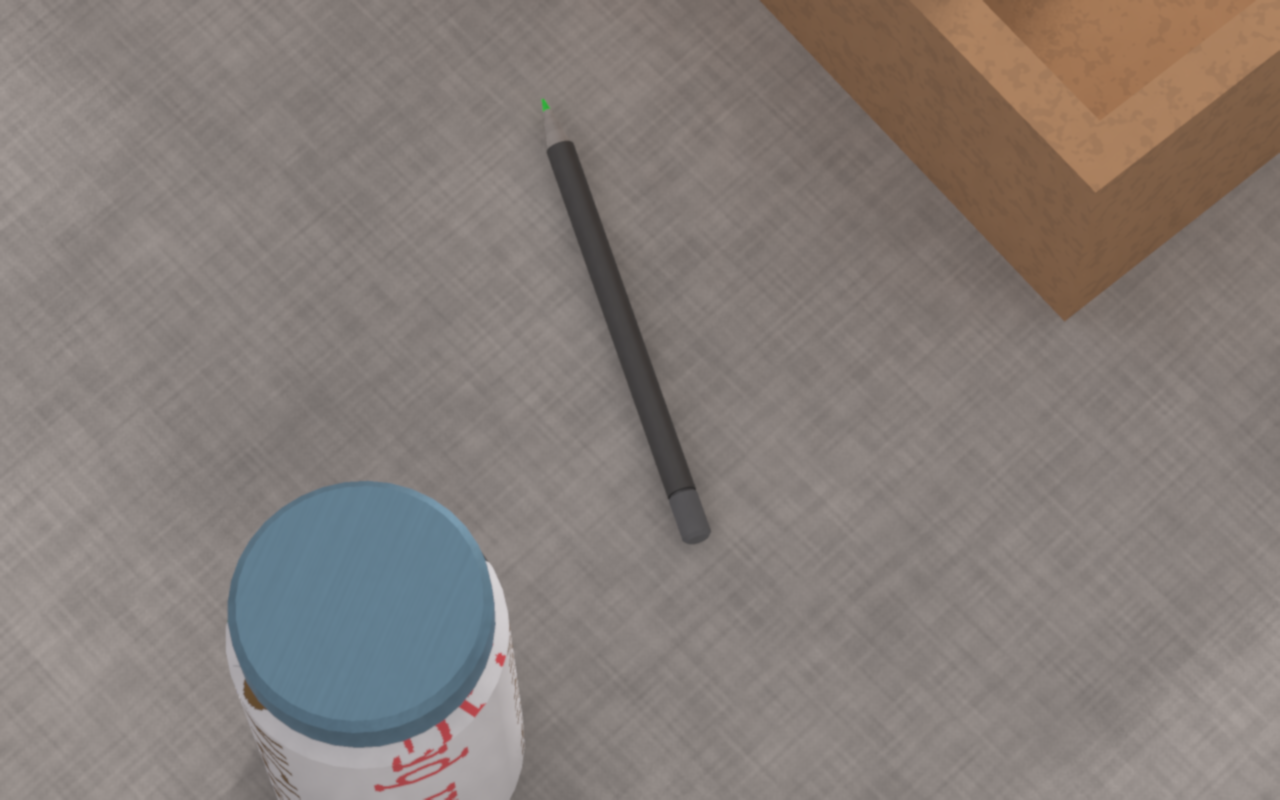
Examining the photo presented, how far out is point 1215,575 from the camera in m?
0.882

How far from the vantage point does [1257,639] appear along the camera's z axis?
0.875 metres

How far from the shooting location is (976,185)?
0.899 meters

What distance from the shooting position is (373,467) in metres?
0.895

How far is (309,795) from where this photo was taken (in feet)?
2.646

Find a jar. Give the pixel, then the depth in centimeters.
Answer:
[374, 651], 76.2 centimeters

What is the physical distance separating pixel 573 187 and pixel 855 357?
8.4cm

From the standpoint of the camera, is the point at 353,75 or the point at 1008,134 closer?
the point at 1008,134

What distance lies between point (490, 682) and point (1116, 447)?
19.6 centimetres

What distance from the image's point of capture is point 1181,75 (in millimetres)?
850

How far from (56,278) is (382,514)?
0.585 feet

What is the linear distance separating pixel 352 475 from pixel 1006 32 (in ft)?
0.638

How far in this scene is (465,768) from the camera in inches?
31.51

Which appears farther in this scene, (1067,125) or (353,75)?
(353,75)

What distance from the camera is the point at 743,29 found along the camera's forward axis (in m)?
0.941

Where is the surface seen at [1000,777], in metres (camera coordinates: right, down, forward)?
(0.086, 0.090, 0.863)

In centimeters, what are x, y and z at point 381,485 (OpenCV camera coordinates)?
(-5.6, 1.8, 77.7)
